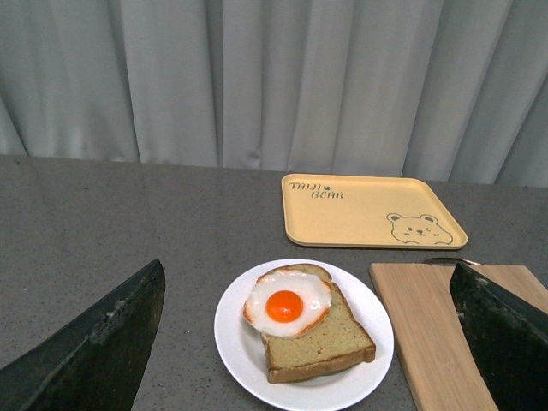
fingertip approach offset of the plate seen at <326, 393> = 4.5 inches
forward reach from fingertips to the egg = 7.4 inches
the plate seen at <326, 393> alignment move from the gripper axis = 1.6 inches to the right, 9.6 inches down
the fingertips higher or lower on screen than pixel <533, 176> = lower
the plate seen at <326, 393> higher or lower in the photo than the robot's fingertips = lower
